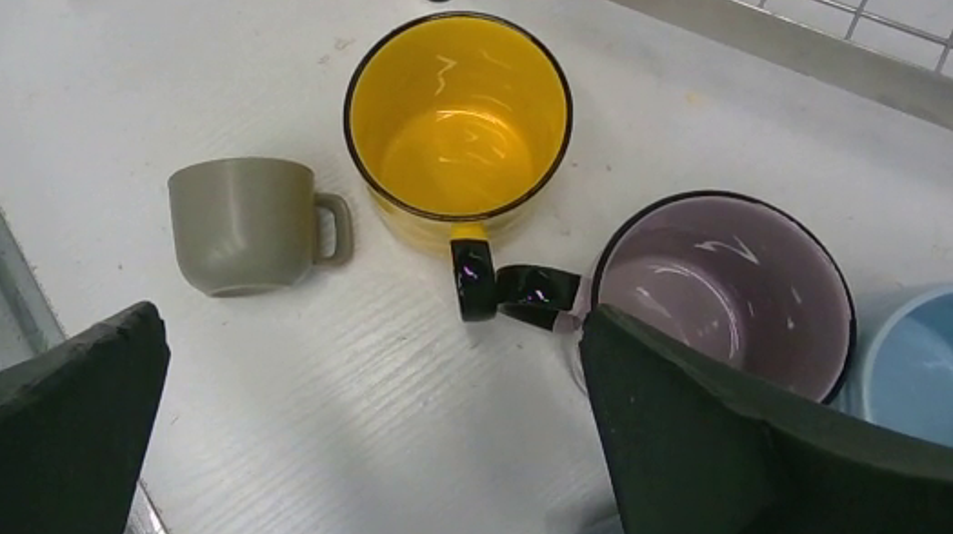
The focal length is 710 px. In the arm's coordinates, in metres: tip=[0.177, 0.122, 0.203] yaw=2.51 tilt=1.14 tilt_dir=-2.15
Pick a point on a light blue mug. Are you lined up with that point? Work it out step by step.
Light blue mug: pixel (901, 385)
Spot straight below the gripper: (420, 377)
Offset right in the image ~ 0.199 m
Offset up in the image ~ -0.007 m
Image right, in the arm's axes = (cos(yaw), sin(yaw)) = (cos(2.51), sin(2.51)) = (-0.807, 0.590)
Image up, in the arm's axes = (-sin(yaw), cos(yaw)) = (-0.590, -0.807)
Move = offset right * image right + offset up * image up = 0.199 * (-0.807, 0.590) + (-0.007) * (-0.590, -0.807) = (-0.156, 0.123) m
Target = tip + move = (0.177, 0.122) + (-0.156, 0.123) = (0.021, 0.245) m
Distance to move = sqrt((-0.156)**2 + 0.123**2) = 0.199 m
Lined up (within 0.02 m)? 0.199 >= 0.02, so no
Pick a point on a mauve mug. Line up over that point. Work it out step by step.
Mauve mug: pixel (715, 267)
Spot straight below the gripper: (420, 377)
Offset right in the image ~ 0.130 m
Offset up in the image ~ 0.044 m
Image right, in the arm's axes = (cos(yaw), sin(yaw)) = (cos(2.51), sin(2.51)) = (-0.807, 0.590)
Image up, in the arm's axes = (-sin(yaw), cos(yaw)) = (-0.590, -0.807)
Move = offset right * image right + offset up * image up = 0.130 * (-0.807, 0.590) + 0.044 * (-0.590, -0.807) = (-0.131, 0.041) m
Target = tip + move = (0.177, 0.122) + (-0.131, 0.041) = (0.046, 0.163) m
Distance to move = sqrt((-0.131)**2 + 0.041**2) = 0.137 m
Lined up before moving (within 0.02 m)? 0.137 >= 0.02, so no
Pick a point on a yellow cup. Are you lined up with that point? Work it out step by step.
Yellow cup: pixel (461, 98)
Spot straight below the gripper: (420, 377)
Offset right in the image ~ 0.022 m
Offset up in the image ~ 0.134 m
Image right, in the arm's axes = (cos(yaw), sin(yaw)) = (cos(2.51), sin(2.51)) = (-0.807, 0.590)
Image up, in the arm's axes = (-sin(yaw), cos(yaw)) = (-0.590, -0.807)
Move = offset right * image right + offset up * image up = 0.022 * (-0.807, 0.590) + 0.134 * (-0.590, -0.807) = (-0.097, -0.095) m
Target = tip + move = (0.177, 0.122) + (-0.097, -0.095) = (0.080, 0.027) m
Distance to move = sqrt((-0.097)**2 + (-0.095)**2) = 0.136 m
Lined up (within 0.02 m)? 0.136 >= 0.02, so no
